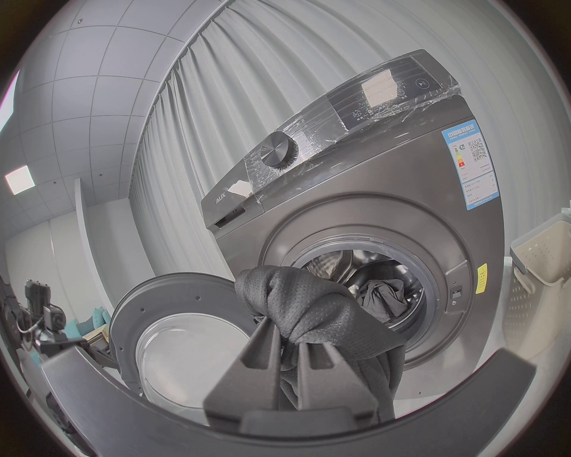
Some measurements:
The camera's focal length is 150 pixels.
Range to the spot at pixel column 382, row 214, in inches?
8.2
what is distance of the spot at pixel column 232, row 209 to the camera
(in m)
0.334
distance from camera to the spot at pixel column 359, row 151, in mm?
191
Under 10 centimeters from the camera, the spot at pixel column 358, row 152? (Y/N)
N
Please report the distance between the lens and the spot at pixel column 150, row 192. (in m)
1.871
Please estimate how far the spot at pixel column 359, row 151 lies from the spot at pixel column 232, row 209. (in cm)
27.3
